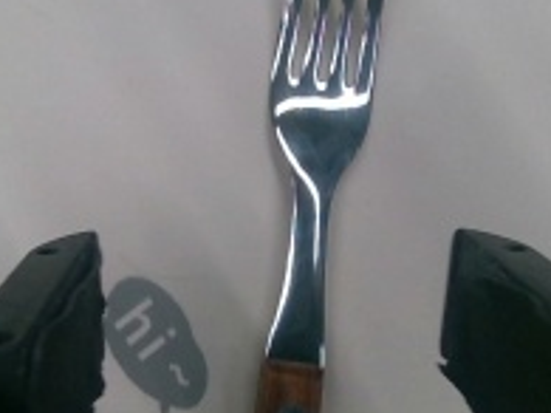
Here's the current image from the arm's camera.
Depth estimate for point <74, 278>, please.
a) 8.6 cm
b) 3.1 cm
c) 1.8 cm
d) 5.1 cm
-> a
Would you say point <63, 267> or point <244, 244> is farther from the camera?
a) point <244, 244>
b) point <63, 267>
-> a
what is distance of the fork at pixel <309, 196> to the camera
a) 14.7 cm
b) 54.3 cm
c) 28.3 cm
d) 104.4 cm
-> a
Using depth, how far is the fork at pixel <309, 196> from point <142, 60>?
a) 3.6 cm
b) 5.2 cm
-> b
Is point <348, 145> located more distant from the camera compared to point <464, 289>?
a) Yes
b) No
-> a
Does point <159, 272> fall at a range of less than 30 cm from the camera?
a) No
b) Yes
-> b
